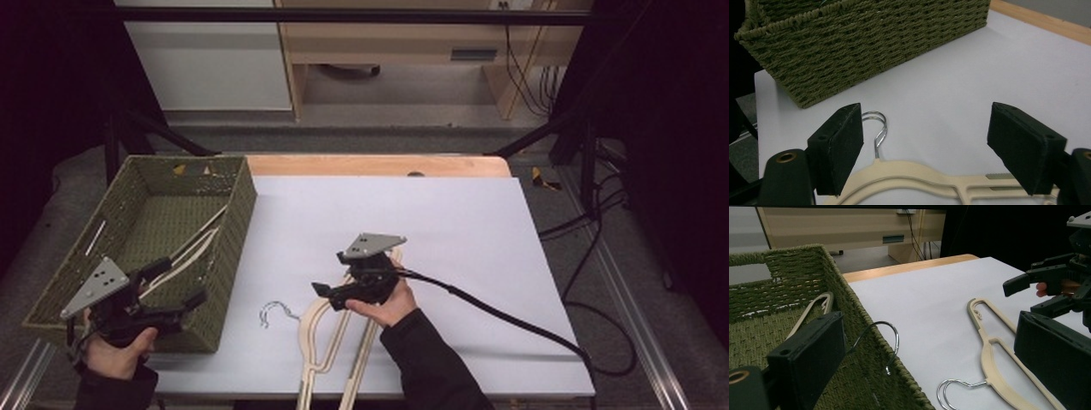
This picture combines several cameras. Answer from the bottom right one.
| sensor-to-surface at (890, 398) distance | 0.191 m |
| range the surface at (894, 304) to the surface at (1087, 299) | 0.314 m |
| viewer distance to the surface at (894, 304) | 0.414 m |
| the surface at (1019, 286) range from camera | 0.290 m |
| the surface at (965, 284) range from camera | 0.525 m |
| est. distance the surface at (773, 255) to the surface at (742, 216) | 1.092 m |
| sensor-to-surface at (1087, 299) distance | 0.204 m |
